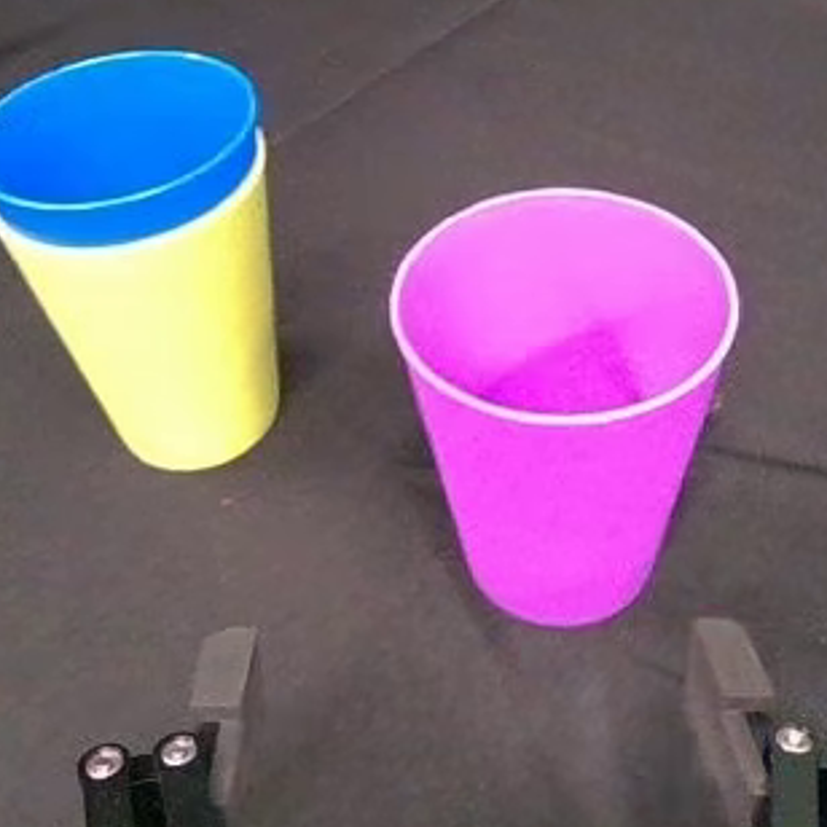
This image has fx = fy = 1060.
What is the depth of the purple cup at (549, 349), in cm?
23.1
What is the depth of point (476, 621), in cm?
23.9
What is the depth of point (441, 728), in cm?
22.1
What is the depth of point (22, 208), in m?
0.210
